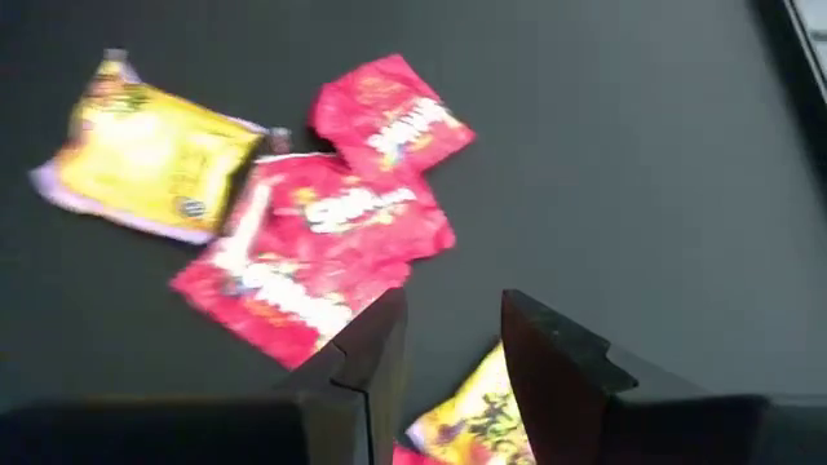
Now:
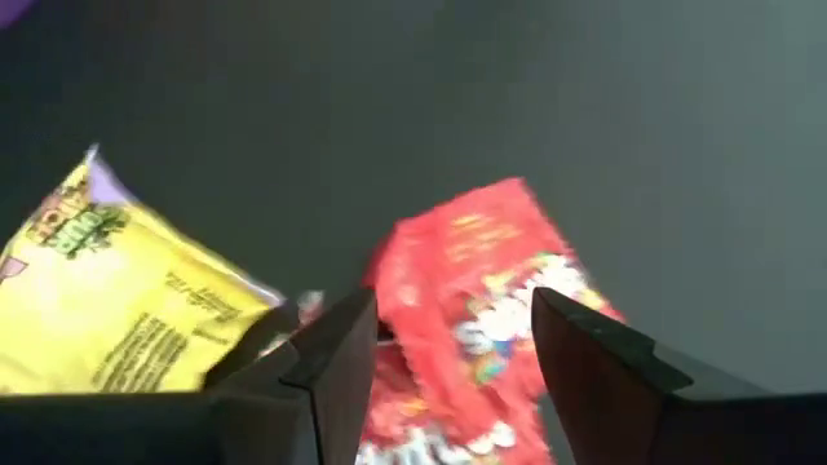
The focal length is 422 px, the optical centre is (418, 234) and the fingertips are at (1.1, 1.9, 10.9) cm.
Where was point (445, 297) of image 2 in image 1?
[361, 124]
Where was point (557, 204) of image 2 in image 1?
[426, 69]
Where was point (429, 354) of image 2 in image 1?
[357, 154]
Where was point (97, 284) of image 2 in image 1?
[147, 133]
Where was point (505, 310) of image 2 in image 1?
[398, 128]
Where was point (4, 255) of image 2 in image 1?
[76, 117]
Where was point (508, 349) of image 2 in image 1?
[403, 149]
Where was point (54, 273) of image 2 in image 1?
[115, 127]
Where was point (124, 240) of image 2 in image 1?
[154, 107]
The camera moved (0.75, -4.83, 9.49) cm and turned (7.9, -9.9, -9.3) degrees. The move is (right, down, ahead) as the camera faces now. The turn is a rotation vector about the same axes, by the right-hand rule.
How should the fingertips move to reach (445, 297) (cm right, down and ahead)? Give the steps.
Match in image 1: (361, 124)
Lens distortion: small
With the camera's turn undone = (361, 124) rotated by (-7.9, 9.9, 9.3) degrees = (448, 183)
Shift in y = 183 - 297 = -114 px
Pixels from centre = 183 - 234 = -51 px
Depth = (focal length * move down - pixels from centre * move ahead) / shift = (422 * (-4.83) - (-51) * 9.49) / (-114) = (-2038.26 - (-483.99)) / (-114) = -1554.27 / (-114) = 13.6 cm
Right of the camera = (x - centre x) * depth / focal length = (445 - 418) * 13.6 / 422 = 0.9 cm
Down from the camera = (y - centre y) * depth / focal length = (297 - 234) * 13.6 / 422 = 2.0 cm
From the fingertips = (right, down, depth) - fingertips = (0.9, 2.0, 13.6) - (1.1, 1.9, 10.9) = (-0.2, 0.1, 2.7) cm
Between the fingers? no
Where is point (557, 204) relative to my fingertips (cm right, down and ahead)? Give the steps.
Match in image 1: (426, 69)
Lens distortion: small
With the camera's turn undone = (426, 69) rotated by (-7.9, 9.9, 9.3) degrees = (519, 139)
Shift in y = 139 - 204 = -65 px
Pixels from centre = 139 - 234 = -95 px
Depth = (focal length * move down - pixels from centre * move ahead) / shift = (422 * (-4.83) - (-95) * 9.49) / (-65) = (-2038.26 - (-901.55)) / (-65) = -1136.71 / (-65) = 17.5 cm
Right of the camera = (x - centre x) * depth / focal length = (557 - 418) * 17.5 / 422 = 5.8 cm
Down from the camera = (y - centre y) * depth / focal length = (204 - 234) * 17.5 / 422 = -1.2 cm
From the fingertips = (right, down, depth) - fingertips = (5.8, -1.2, 17.5) - (1.1, 1.9, 10.9) = (4.7, -3.1, 6.6) cm
Between the fingers? no
